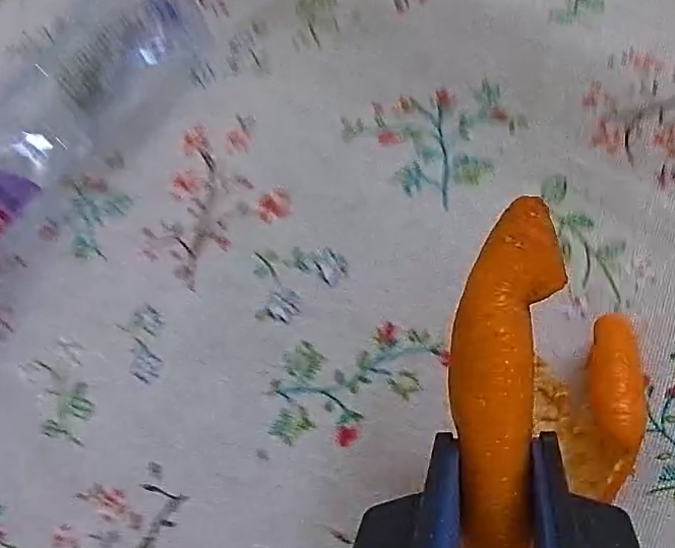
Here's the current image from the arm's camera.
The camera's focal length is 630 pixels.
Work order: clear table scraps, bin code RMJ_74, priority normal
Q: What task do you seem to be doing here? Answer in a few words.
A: Gripping a curled orange peel.
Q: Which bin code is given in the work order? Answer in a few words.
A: RMJ_74
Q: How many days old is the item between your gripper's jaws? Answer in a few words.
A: Can't tell from the photo.
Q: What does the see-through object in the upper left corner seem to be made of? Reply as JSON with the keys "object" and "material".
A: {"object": "see-through object in the upper left corner", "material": "clear plastic"}
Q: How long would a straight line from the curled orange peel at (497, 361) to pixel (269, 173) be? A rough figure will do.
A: Roughly 0.13 meters
